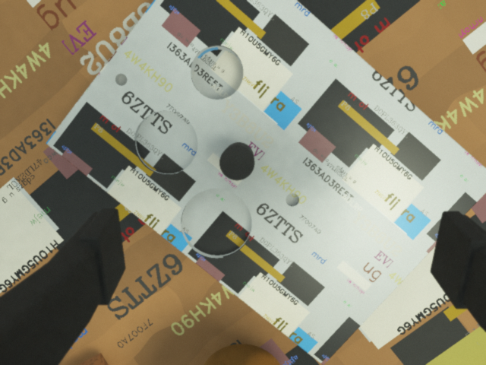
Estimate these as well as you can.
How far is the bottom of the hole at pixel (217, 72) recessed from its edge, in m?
0.012
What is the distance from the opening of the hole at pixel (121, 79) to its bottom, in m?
0.006
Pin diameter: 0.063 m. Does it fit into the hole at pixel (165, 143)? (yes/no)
no
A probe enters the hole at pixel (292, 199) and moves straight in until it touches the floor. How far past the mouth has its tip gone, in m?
0.004
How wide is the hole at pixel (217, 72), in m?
0.026
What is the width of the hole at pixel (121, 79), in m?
0.006
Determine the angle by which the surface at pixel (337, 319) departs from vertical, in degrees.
90
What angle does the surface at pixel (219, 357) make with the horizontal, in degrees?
80
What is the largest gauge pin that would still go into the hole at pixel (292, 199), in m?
0.007
